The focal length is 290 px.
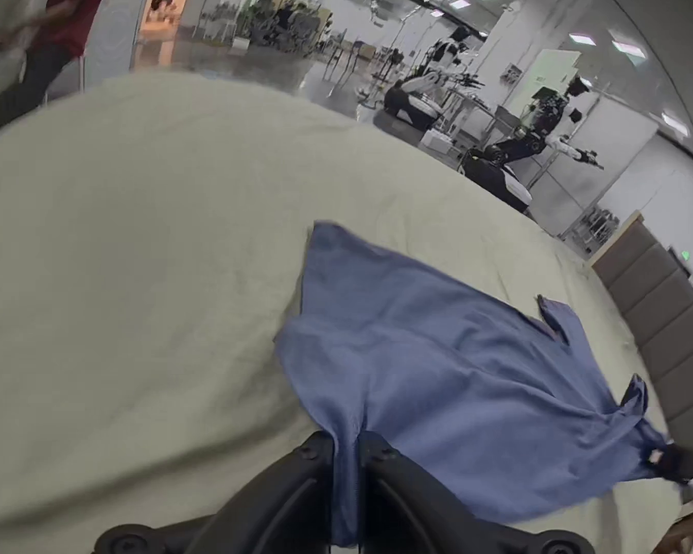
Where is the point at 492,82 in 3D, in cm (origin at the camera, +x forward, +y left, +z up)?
(442.7, -275.1, 384.7)

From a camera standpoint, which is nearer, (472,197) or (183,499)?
(183,499)

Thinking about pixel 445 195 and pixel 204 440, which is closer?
pixel 204 440

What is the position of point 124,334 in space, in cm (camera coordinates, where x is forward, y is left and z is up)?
(18.5, 17.6, -4.0)

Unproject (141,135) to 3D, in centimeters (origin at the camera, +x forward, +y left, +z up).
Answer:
(38.5, 34.4, 25.2)

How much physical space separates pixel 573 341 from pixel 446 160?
3.00m

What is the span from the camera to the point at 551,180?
2.72m

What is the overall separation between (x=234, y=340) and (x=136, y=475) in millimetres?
129

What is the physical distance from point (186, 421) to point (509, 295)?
515 mm

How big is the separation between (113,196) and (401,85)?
4.03 metres

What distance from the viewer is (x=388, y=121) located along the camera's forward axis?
10.959 feet

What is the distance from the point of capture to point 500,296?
45.8cm

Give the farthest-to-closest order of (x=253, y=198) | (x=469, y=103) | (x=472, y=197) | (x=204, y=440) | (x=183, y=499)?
(x=469, y=103) → (x=472, y=197) → (x=253, y=198) → (x=204, y=440) → (x=183, y=499)

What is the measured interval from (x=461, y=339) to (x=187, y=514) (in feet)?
1.04

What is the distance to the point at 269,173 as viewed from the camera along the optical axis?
0.42 meters

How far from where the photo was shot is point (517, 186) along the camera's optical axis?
2.25 meters

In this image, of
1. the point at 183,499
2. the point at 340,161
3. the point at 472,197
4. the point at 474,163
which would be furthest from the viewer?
the point at 474,163

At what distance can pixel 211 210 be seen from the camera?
318 mm

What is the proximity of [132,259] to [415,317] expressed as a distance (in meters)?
0.30

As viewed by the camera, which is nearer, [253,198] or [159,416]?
[159,416]

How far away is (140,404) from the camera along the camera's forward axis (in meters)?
0.16

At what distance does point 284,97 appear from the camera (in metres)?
0.77

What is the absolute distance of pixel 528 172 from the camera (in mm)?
3148
